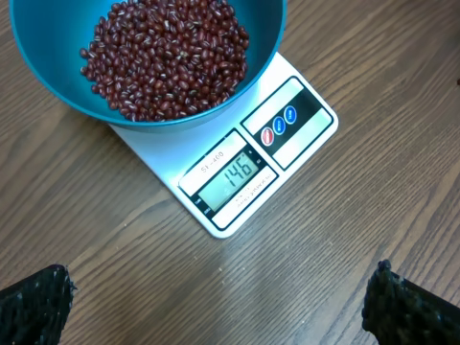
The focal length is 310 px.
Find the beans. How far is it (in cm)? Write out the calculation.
Location: (167, 53)
Edge pixels: (86, 61), (247, 61)
Apparent size = 247 - 86 = 161 px
True size ≈ 12.5 cm
Depth = focal length × true size / apparent size = 310 × 12.5 / 161 = 24.1 cm
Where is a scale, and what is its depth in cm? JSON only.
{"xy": [226, 219], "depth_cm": 25.3}
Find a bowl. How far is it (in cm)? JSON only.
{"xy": [40, 66], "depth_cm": 18.6}
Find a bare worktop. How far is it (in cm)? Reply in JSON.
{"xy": [452, 172], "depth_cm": 29.3}
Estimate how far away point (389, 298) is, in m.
0.084
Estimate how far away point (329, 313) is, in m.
0.260
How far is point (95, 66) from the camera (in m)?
0.240
